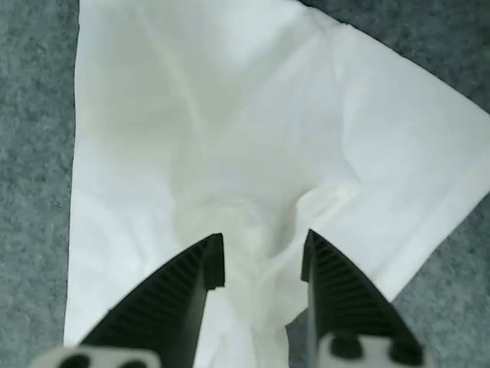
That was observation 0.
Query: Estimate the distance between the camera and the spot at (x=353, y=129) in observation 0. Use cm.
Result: Close to 16.1 centimetres.
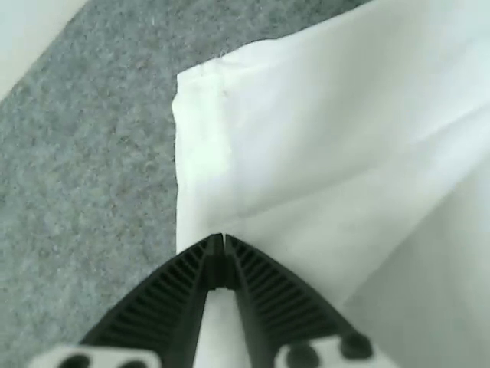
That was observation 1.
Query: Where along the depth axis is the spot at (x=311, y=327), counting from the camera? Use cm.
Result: I'd say 8.7 centimetres.
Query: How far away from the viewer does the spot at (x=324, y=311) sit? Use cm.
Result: 9.1 centimetres, roughly.
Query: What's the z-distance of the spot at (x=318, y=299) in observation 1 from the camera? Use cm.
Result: That's 9.5 centimetres.
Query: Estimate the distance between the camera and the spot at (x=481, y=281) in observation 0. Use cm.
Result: Looks like 18.2 centimetres.
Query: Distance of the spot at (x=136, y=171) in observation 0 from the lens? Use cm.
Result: It's 18.6 centimetres away.
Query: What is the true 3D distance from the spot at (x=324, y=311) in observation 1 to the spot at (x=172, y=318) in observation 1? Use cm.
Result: Roughly 3.9 centimetres.
